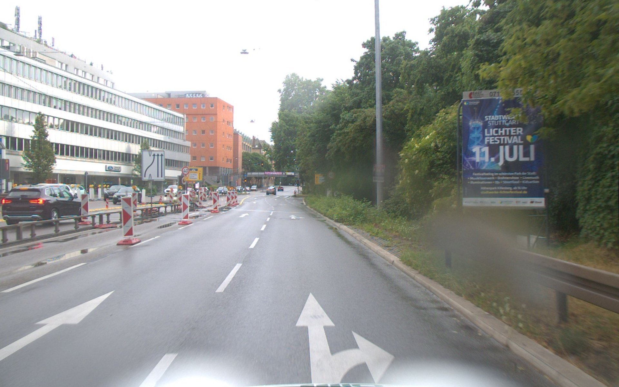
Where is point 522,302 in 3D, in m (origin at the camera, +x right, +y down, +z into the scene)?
(2.44, 1.25, 6.10)

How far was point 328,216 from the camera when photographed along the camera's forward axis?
98.5 ft

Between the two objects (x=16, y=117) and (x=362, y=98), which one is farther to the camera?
(x=16, y=117)

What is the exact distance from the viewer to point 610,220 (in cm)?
1034

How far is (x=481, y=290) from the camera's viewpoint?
7.17 meters

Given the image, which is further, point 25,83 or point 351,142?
point 25,83

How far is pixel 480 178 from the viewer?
12.1 m

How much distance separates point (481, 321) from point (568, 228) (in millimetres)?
10684

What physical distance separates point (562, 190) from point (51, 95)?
81.0m

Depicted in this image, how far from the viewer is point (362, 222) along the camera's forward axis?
21.9 meters

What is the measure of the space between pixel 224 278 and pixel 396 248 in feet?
18.5

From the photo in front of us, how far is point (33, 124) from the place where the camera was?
7054cm

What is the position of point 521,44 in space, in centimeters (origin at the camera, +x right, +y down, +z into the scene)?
(260, -175, 654)

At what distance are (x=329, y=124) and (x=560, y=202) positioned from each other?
32.3m

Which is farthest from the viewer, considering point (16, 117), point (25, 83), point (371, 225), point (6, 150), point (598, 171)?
point (25, 83)

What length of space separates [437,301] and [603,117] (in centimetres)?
449

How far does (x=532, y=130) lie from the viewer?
11.7 m

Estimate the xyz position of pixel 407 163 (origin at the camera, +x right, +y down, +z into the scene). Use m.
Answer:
(3.17, -0.87, 17.65)

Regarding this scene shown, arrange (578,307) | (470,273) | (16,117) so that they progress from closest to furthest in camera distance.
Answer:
(578,307), (470,273), (16,117)

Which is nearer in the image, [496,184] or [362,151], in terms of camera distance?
[496,184]

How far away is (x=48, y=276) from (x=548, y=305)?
7.96 m

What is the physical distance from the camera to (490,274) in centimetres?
800

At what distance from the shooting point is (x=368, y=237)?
16474 mm
